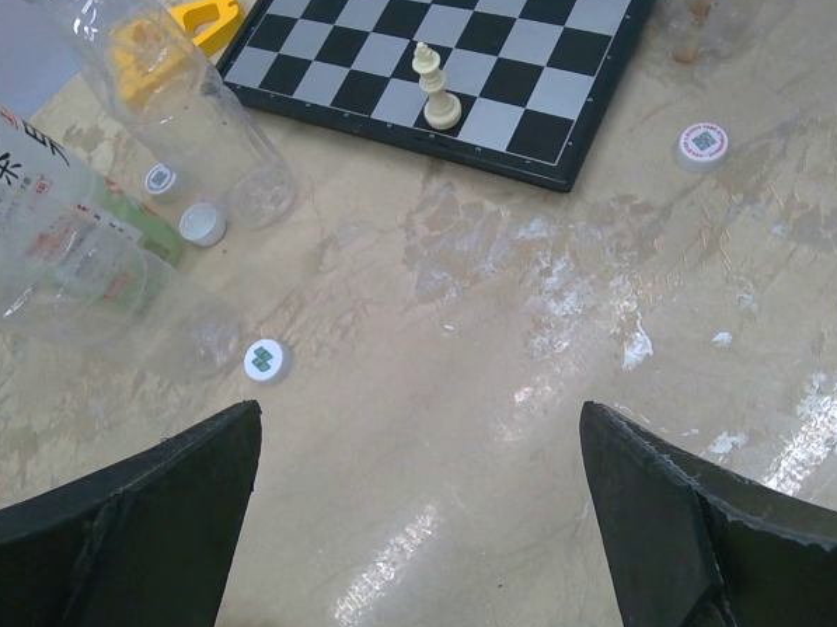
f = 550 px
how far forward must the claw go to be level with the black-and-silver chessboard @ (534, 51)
Roughly 311 mm.
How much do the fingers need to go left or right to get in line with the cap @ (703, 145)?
It comes to 169 mm to the right.
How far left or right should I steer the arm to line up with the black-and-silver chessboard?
It comes to 70 mm to the right.
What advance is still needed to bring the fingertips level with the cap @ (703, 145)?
227 mm.
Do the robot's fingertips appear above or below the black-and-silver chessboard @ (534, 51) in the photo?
The robot's fingertips appear below the black-and-silver chessboard @ (534, 51) in the photo.
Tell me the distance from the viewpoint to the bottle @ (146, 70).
Around 279 mm.
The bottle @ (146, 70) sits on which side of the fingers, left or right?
My answer: left.
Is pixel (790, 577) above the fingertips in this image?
No.
